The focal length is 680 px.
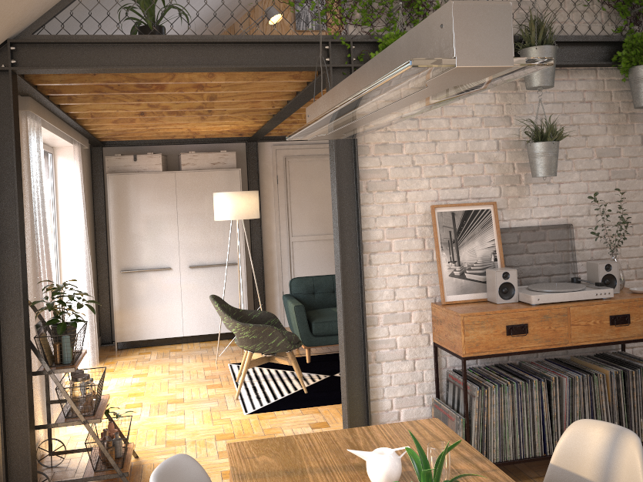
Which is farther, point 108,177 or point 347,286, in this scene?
point 108,177

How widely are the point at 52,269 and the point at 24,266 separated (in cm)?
137

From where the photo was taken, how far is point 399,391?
4079mm

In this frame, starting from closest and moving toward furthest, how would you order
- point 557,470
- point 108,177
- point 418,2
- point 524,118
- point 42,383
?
point 557,470 < point 418,2 < point 524,118 < point 42,383 < point 108,177

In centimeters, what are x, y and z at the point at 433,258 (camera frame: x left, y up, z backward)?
(-67, -10, -409)

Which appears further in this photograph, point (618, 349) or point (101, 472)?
point (618, 349)

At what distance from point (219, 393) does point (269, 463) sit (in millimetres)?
3712

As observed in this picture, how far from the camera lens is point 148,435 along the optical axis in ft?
16.1

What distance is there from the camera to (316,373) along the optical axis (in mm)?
6350

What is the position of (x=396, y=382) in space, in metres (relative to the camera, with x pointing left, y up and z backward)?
(-0.44, -0.83, -4.07)

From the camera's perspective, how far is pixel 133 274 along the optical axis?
7.76 metres

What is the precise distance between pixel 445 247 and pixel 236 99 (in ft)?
6.78

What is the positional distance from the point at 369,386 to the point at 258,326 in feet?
5.88

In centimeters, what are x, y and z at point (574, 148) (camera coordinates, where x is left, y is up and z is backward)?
(-158, 58, -424)

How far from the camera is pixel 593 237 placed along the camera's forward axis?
4298mm

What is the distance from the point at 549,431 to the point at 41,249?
11.2 ft

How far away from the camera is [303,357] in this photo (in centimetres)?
701

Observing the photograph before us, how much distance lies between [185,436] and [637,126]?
144 inches

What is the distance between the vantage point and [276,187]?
860 cm

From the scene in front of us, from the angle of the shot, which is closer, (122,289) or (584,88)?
(584,88)

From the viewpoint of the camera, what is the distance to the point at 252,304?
8639 millimetres

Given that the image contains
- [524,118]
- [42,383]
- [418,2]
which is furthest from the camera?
[42,383]

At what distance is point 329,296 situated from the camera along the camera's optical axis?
7.31m
